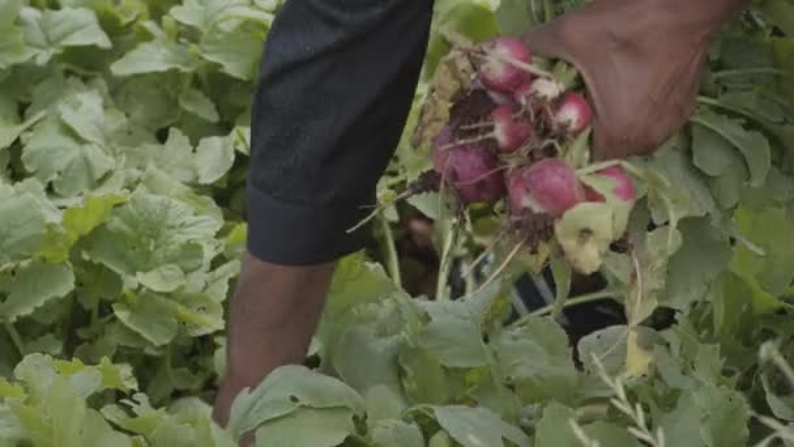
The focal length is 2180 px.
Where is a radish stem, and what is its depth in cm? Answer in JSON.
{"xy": [391, 252], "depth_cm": 182.6}
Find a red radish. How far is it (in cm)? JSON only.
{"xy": [468, 170], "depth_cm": 129.1}
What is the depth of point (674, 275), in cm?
141.2
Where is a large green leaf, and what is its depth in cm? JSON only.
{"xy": [291, 399], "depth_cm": 146.1}
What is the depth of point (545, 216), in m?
1.262
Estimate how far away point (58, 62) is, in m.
1.902
